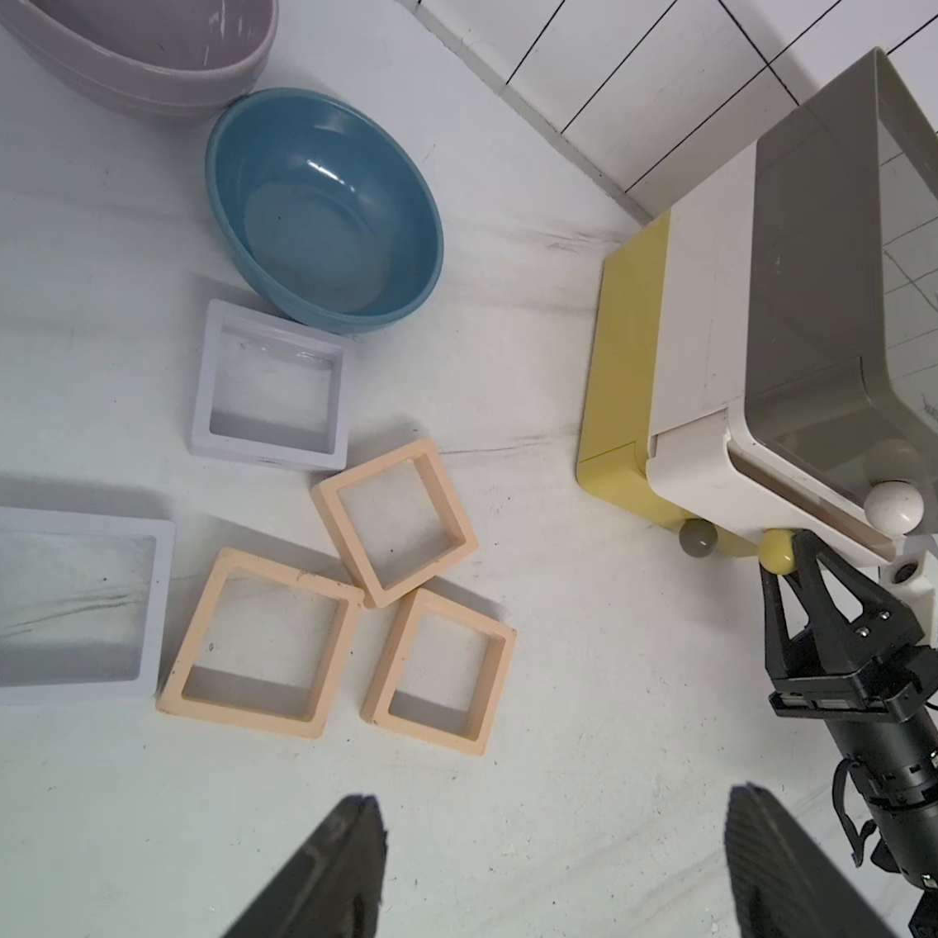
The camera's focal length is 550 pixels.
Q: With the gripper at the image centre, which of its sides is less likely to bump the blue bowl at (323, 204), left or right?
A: right
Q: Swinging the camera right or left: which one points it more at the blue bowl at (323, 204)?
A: left
